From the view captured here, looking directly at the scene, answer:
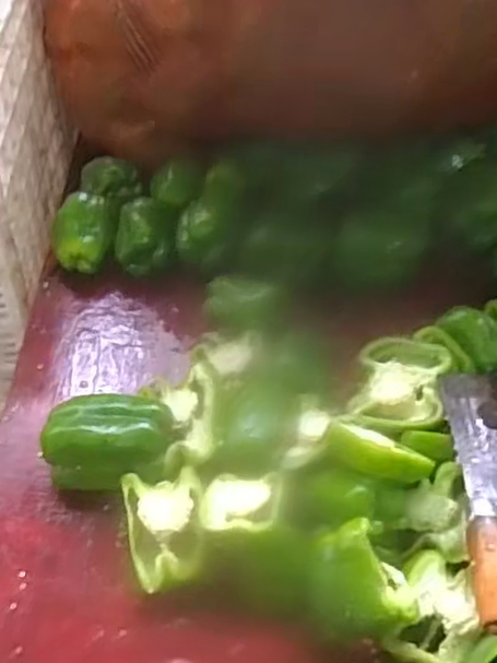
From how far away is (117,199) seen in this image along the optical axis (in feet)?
2.726

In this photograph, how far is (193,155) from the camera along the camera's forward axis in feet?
2.828

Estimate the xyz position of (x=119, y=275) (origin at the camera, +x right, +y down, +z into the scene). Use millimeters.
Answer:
(-144, -60, 802)

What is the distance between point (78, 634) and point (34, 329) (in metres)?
0.326

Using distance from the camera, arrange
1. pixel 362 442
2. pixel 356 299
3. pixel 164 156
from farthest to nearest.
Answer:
pixel 164 156, pixel 356 299, pixel 362 442

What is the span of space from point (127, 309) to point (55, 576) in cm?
30.4

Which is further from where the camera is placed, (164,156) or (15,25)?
(164,156)

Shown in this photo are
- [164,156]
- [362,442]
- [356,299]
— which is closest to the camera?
[362,442]

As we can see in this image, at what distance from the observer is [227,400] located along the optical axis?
640 millimetres

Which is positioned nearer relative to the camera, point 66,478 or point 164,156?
point 66,478

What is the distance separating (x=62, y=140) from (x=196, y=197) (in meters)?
0.272

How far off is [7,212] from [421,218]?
42.8 centimetres

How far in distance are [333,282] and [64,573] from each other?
389 mm

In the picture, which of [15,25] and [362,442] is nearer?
[362,442]

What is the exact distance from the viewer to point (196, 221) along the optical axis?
0.782 meters

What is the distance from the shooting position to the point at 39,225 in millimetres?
876

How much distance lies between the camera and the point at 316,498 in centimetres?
54.9

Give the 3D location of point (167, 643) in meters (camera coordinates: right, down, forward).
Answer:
(-0.062, 0.238, 0.536)

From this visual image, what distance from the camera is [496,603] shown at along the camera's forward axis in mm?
481

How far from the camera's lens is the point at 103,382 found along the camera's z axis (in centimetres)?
69.6

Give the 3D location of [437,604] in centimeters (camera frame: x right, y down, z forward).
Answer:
(13.4, 19.7, 52.6)

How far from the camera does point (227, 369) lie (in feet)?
2.239

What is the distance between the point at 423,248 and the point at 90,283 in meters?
0.356
